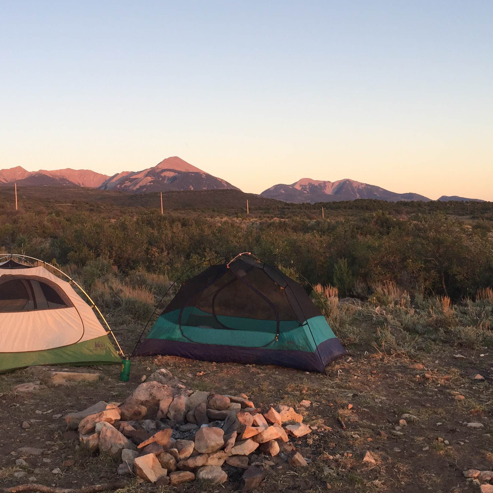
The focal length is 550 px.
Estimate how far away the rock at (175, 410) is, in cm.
574.6
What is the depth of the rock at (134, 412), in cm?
573.4
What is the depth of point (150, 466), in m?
4.645
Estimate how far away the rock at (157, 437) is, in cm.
500.8
